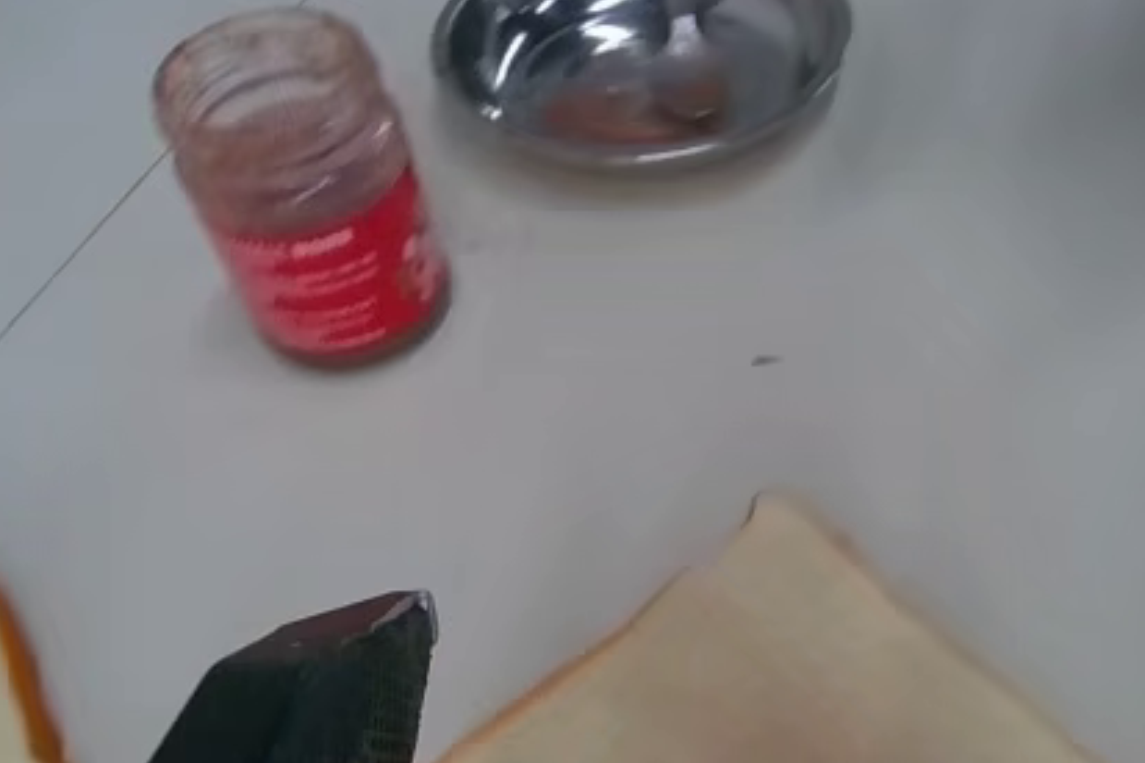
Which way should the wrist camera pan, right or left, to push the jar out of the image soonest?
right
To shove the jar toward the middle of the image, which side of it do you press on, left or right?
left
